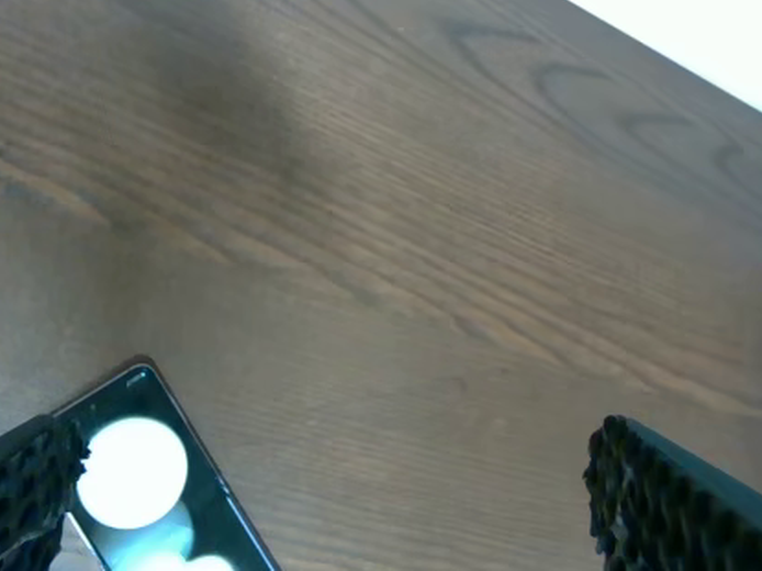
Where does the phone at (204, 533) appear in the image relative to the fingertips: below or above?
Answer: below
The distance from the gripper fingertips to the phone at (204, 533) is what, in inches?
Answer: approx. 10.7 inches
